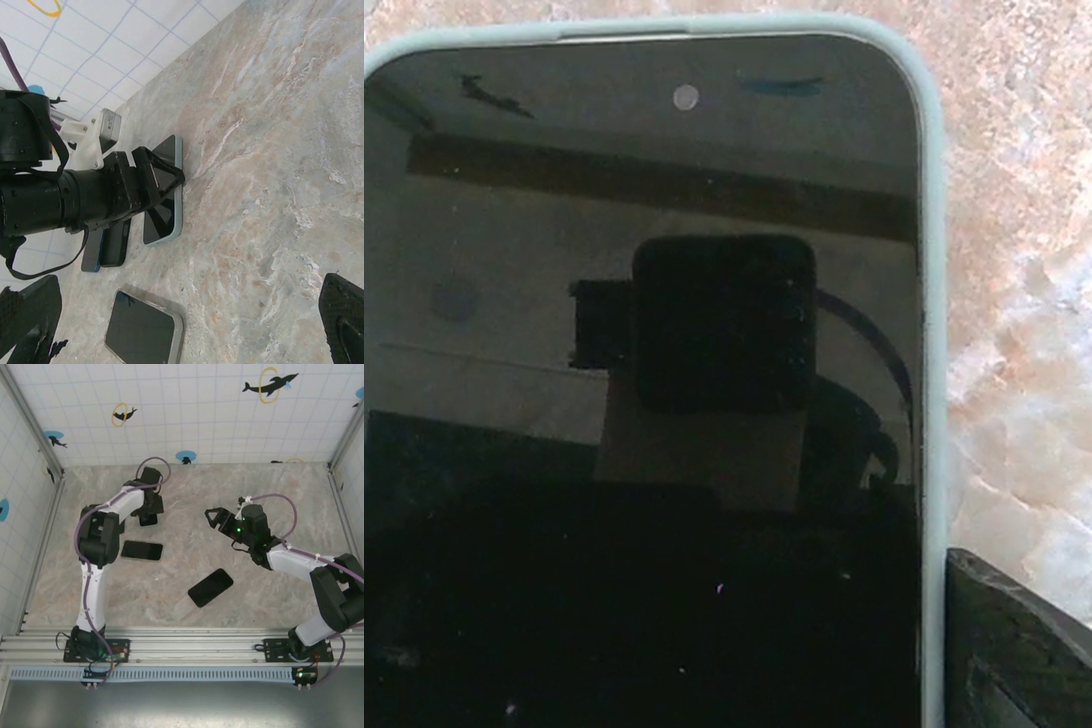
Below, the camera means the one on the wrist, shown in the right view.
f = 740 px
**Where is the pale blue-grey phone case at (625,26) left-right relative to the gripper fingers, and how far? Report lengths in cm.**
left: 0.1 centimetres

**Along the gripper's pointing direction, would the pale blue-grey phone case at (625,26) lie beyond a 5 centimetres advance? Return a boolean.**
false

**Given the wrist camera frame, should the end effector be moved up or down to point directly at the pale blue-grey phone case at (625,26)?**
up

